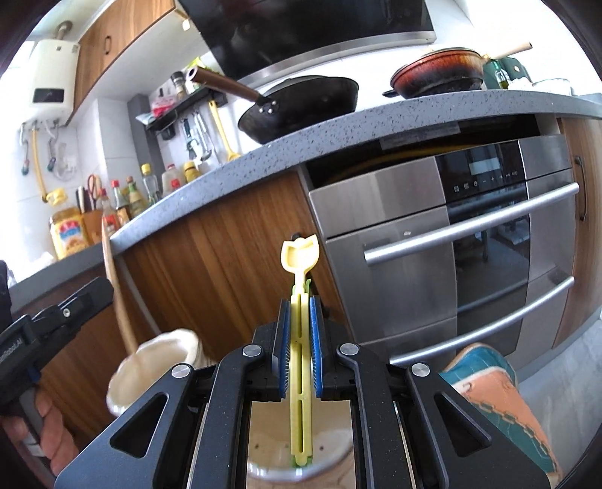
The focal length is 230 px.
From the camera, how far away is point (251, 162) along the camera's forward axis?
0.301 metres

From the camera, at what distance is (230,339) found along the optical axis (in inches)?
17.65

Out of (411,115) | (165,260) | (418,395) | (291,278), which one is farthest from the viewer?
(165,260)

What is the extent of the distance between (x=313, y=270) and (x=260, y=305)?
0.125 m

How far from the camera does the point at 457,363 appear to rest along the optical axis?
0.655 ft

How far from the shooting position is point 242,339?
1.449 feet

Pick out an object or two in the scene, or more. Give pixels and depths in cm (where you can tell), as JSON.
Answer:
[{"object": "steel oven", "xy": [470, 245], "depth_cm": 30.8}, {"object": "wooden stick", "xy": [122, 313]}, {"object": "cream holder", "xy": [271, 447]}, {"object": "yellow-green plastic utensil", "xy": [299, 260], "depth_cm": 14.7}]

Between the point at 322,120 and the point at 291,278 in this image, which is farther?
the point at 322,120

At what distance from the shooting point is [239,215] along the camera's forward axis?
358 mm

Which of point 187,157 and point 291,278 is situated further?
point 187,157

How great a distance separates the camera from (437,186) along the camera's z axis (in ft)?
0.961

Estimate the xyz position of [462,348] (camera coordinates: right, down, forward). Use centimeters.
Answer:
(29.1, 18.1, 31.6)

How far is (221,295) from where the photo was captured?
0.414m

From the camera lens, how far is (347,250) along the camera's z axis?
346 mm

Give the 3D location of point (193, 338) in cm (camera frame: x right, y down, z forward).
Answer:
(-7.0, 5.9, 13.2)

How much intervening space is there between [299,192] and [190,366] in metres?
0.296

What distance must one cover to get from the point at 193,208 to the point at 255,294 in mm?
182

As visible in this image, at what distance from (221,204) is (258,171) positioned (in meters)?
0.096
